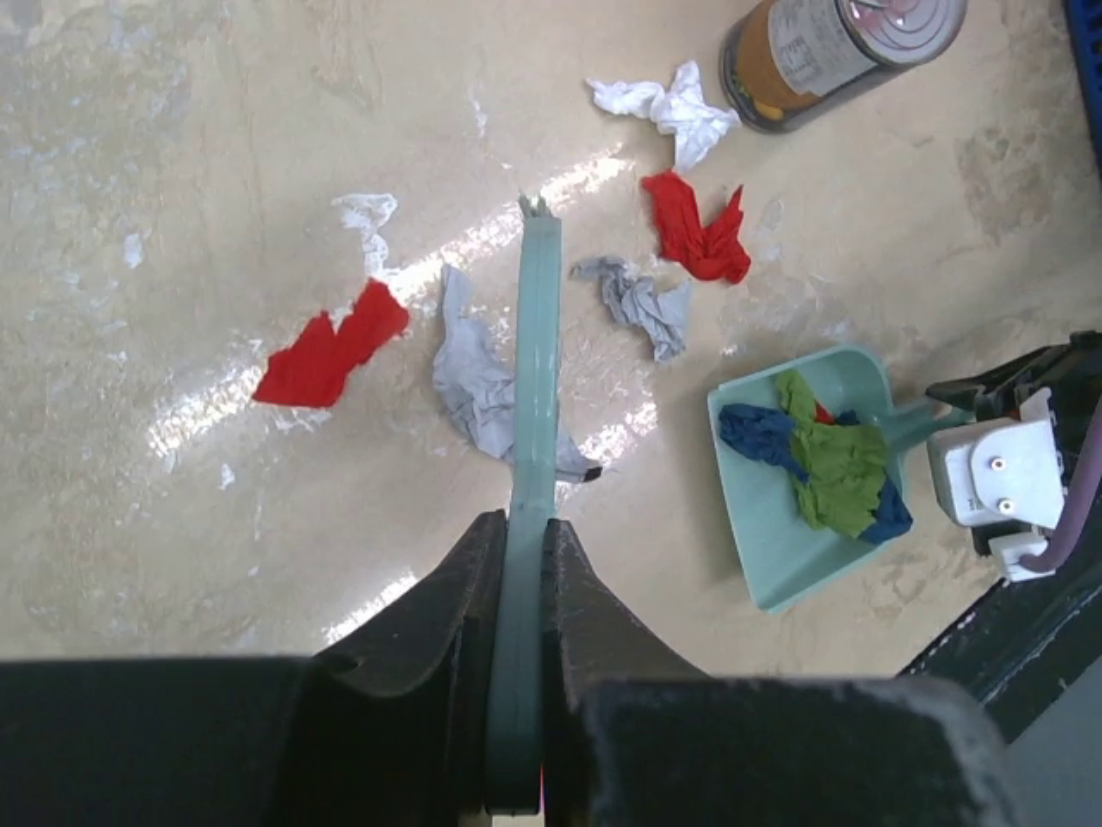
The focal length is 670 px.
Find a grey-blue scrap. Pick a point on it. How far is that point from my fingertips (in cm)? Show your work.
Where the fingertips would meet: at (524, 530), depth ≈ 14.8 cm
Grey-blue scrap: at (641, 305), depth ≈ 38.7 cm
Ahead = object depth − fingertip depth = 38.7 − 14.8 = 23.9 cm
Right of the fingertips ≈ 5.4 cm
Down from the fingertips ≈ -9.0 cm
Total distance = √(ahead² + right² + down²) = √(23.9² + 5.4² + (-9.0)²) = 26.1 cm
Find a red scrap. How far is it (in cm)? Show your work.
Position in the image: (331, 354)
Opposite edges: (277, 405), (390, 292)
Size in pixels = √((390 − 277)² + (405 − 292)²) = 160 px
Real size ≈ 8.3 cm
Distance = focal length × real size ÷ size in pixels = 670 × 8.3 ÷ 160 = 34.8 cm
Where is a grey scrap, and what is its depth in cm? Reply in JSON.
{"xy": [474, 371], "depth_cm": 37.4}
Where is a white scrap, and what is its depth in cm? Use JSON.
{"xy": [663, 104], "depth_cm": 37.0}
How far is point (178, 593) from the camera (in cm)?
34.2
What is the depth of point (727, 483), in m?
0.426
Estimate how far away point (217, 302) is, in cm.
33.6
